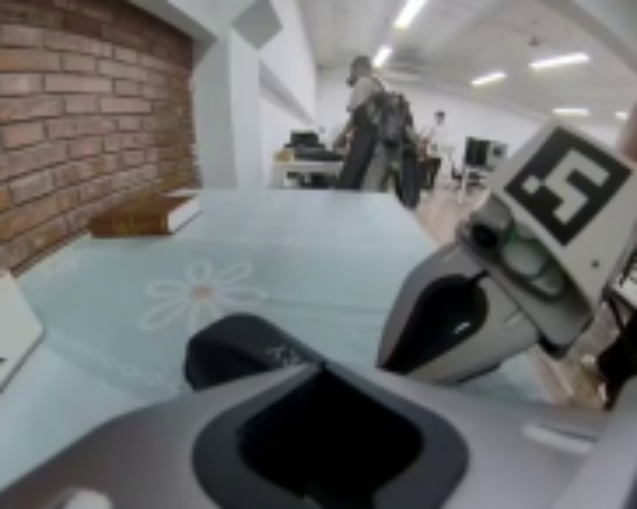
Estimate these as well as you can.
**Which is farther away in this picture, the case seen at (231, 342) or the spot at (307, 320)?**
The spot at (307, 320).

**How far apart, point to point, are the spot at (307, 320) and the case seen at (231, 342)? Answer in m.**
Roughly 0.116 metres.

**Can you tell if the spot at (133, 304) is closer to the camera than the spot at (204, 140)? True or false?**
True.

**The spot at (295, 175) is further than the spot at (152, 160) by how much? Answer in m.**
Roughly 1.273 metres.

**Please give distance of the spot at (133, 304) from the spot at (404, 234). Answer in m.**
Roughly 0.484 metres.

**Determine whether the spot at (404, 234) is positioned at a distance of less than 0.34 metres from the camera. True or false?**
False.

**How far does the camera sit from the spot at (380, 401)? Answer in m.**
Roughly 0.074 metres.

